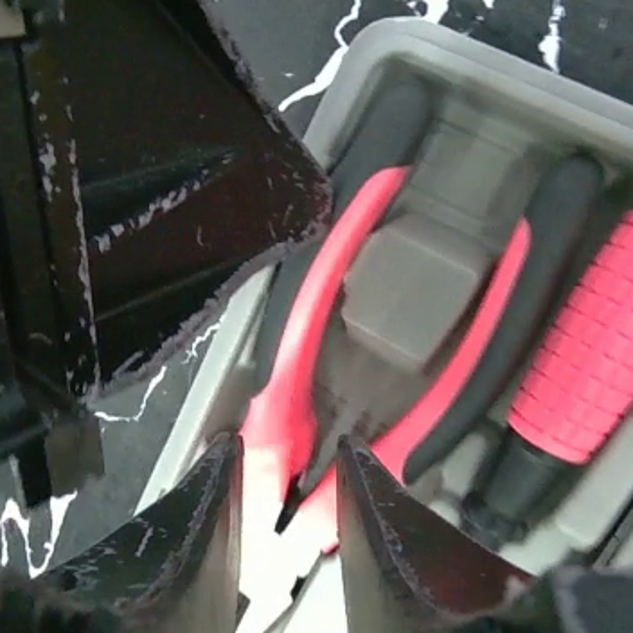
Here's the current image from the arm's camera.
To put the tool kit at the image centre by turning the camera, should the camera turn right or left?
right
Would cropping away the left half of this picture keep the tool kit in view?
yes
